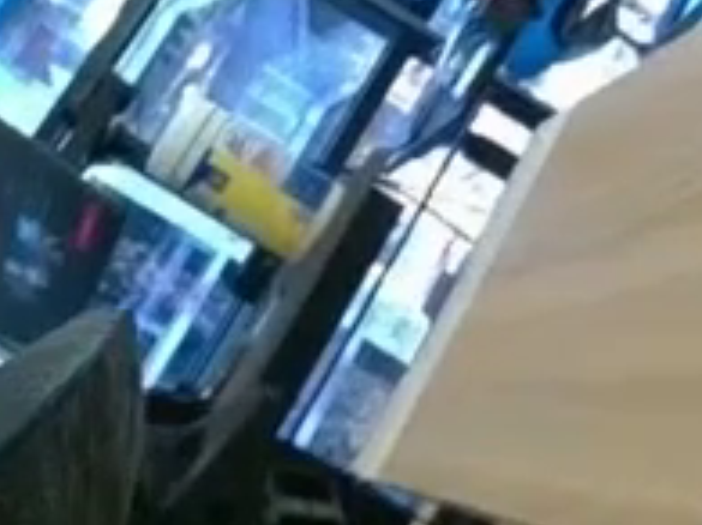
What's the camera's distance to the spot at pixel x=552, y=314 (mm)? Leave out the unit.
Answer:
412
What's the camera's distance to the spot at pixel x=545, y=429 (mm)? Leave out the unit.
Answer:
356
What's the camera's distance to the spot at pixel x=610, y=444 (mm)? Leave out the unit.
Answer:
307
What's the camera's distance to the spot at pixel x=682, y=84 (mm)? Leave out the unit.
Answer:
417
